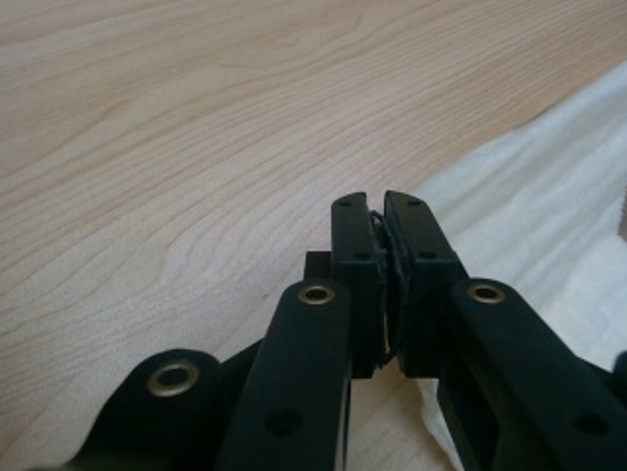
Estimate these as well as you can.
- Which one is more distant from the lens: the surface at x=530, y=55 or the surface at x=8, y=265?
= surface at x=530, y=55
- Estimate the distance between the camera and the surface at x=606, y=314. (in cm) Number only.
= 14.3
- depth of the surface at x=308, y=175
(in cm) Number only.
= 16.7
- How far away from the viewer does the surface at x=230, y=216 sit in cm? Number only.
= 15.7
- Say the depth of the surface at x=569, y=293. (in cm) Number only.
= 14.7
